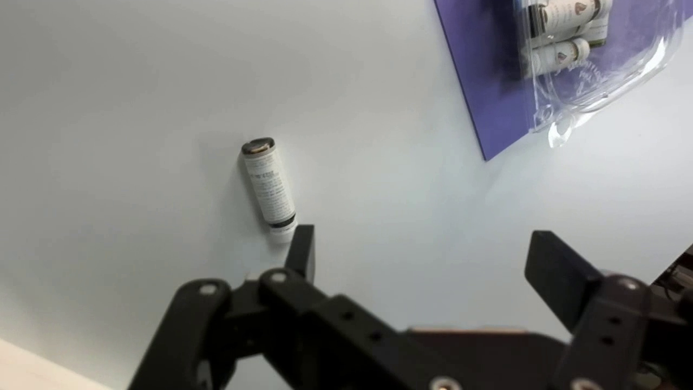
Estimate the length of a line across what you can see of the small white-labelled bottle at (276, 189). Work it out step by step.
Actual size ~ 2.4 cm
Edges: (256, 196), (288, 185)
Apparent size = sqrt((288 - 256)**2 + (196 - 185)**2) = 34 px
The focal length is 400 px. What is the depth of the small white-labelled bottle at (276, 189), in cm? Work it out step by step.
Depth = focal length * actual size / apparent size = 400 * 2.4 / 34 = 28.2 cm
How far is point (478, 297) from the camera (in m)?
0.446
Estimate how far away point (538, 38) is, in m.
0.317
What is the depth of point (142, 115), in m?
0.256
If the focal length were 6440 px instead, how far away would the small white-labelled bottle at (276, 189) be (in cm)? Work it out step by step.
Depth = focal length * actual size / apparent size = 6440 * 2.4 / 34 = 454.6 cm
